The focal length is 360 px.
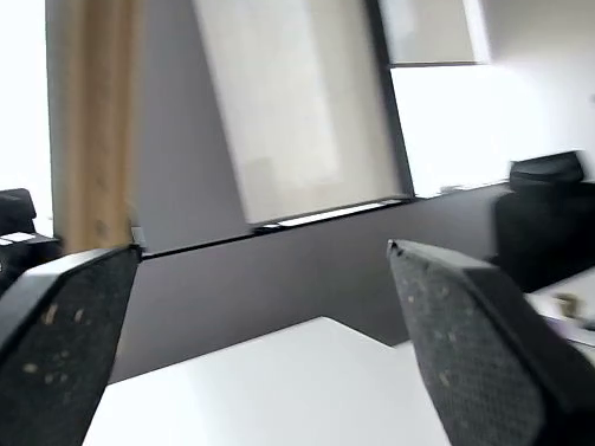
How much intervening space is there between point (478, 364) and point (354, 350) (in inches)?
31.05

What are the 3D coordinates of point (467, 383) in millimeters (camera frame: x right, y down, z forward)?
(31, 30, 69)

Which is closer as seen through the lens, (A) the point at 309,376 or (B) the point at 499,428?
(B) the point at 499,428

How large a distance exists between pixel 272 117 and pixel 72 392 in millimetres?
1753

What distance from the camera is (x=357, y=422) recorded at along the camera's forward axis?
0.57m

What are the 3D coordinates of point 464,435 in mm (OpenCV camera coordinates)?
(32, 40, 70)

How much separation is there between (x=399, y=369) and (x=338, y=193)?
1.29 meters

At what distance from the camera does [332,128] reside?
1894mm

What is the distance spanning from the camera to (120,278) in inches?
3.39

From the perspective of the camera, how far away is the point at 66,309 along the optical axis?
0.07 m

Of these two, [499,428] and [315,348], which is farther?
[315,348]

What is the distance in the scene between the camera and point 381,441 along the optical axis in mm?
519

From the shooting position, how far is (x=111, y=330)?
8.2 centimetres

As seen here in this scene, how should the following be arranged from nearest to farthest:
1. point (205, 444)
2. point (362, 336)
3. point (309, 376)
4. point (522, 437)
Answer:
1. point (522, 437)
2. point (205, 444)
3. point (309, 376)
4. point (362, 336)

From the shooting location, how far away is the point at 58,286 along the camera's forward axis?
0.212ft

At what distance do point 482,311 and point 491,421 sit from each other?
1.8 centimetres

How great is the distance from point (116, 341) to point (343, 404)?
61.8cm

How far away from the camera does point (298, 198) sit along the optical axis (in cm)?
180.6

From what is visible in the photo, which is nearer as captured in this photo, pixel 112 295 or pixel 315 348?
pixel 112 295

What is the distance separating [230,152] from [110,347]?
1.49 metres

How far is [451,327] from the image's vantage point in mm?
73

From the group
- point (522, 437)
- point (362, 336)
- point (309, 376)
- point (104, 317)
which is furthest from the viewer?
point (362, 336)

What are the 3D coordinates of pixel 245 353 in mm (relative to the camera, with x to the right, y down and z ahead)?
(-129, 320, 868)
